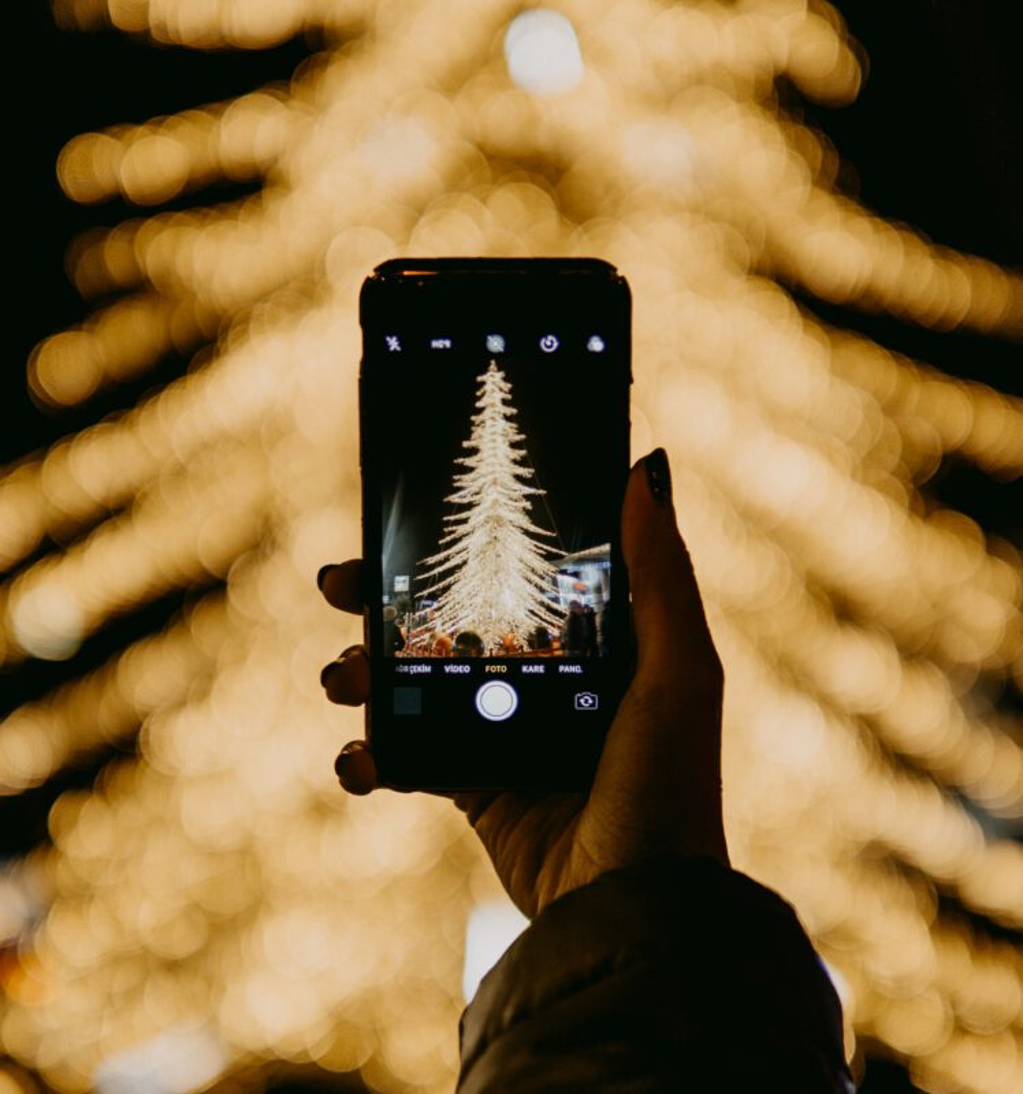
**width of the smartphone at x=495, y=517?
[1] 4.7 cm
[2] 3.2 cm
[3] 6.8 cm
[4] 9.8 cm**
3

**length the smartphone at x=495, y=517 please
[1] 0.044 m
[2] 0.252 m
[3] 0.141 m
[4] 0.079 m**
3

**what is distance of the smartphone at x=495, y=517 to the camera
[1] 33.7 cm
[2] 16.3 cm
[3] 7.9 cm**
1

